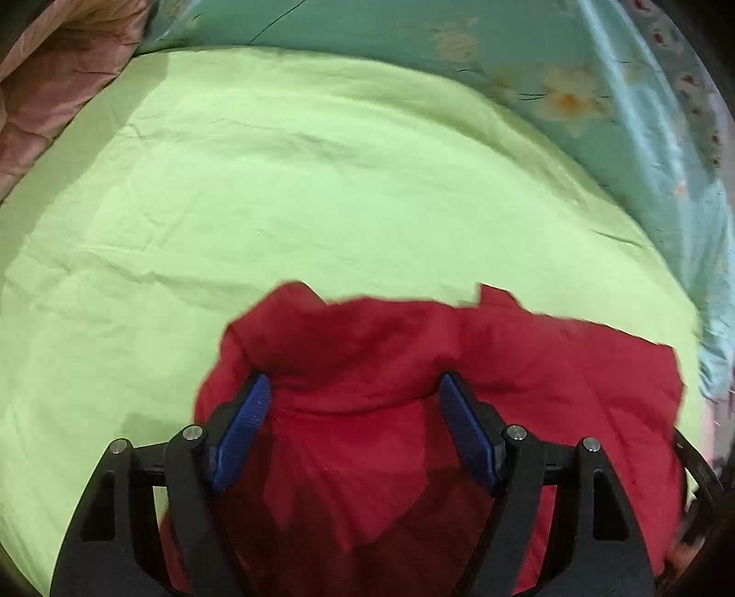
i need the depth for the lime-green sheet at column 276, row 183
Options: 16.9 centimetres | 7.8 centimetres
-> 16.9 centimetres
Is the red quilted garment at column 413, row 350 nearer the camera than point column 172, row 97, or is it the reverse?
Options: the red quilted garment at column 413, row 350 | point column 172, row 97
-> the red quilted garment at column 413, row 350
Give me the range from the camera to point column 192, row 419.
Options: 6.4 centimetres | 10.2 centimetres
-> 10.2 centimetres
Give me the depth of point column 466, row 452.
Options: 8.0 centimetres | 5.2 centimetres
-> 8.0 centimetres
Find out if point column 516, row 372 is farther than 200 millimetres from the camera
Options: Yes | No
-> No
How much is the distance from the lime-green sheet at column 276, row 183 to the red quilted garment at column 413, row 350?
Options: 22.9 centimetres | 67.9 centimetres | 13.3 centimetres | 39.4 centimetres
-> 13.3 centimetres
